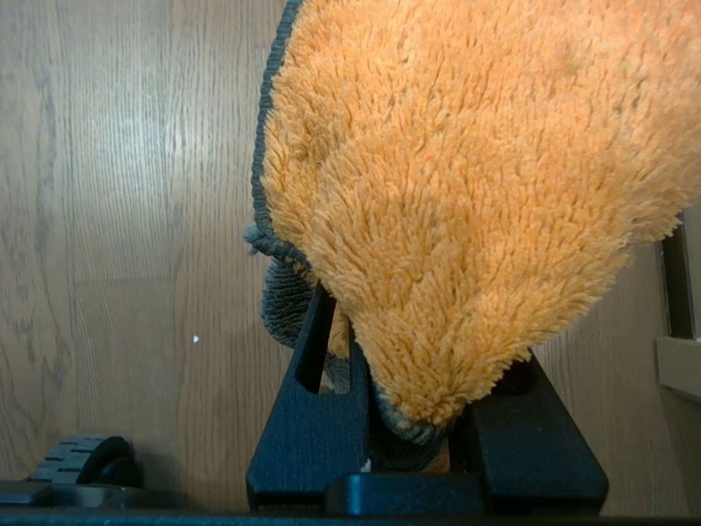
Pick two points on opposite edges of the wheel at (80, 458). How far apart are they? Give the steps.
Physical size ≈ 10.6 cm
Edges: (45, 457), (137, 462)
Apparent size = √((137 - 45)² + (462 - 457)²) = 92 px
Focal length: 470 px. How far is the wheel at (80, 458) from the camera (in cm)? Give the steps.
Depth = focal length × physical size / apparent size = 470 × 10.6 / 92 = 54.2 cm
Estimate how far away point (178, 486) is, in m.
0.600
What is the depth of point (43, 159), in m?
0.632
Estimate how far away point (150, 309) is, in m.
0.616
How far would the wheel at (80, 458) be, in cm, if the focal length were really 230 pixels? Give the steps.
Depth = focal length × physical size / apparent size = 230 × 10.6 / 92 = 26.5 cm
